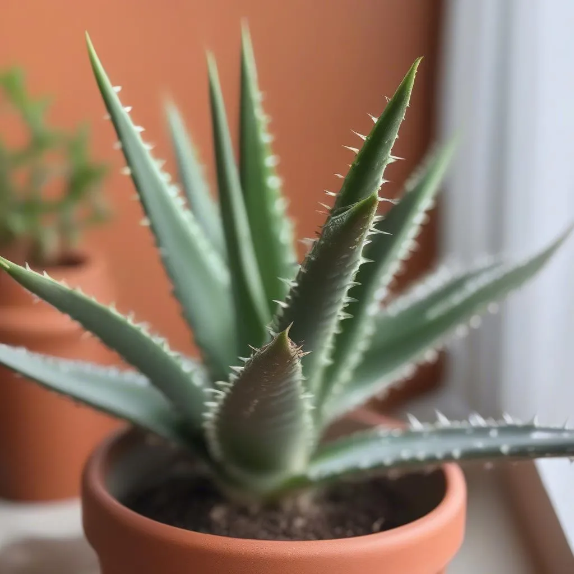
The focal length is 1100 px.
Depth reading at the spiky leaf at [176, 240]?
(1) 0.42 m (2) 0.82 m
(1) 0.42 m
The pot rim at [263, 547], length end to end?
(1) 0.09 m (2) 0.06 m (3) 0.13 m
(3) 0.13 m
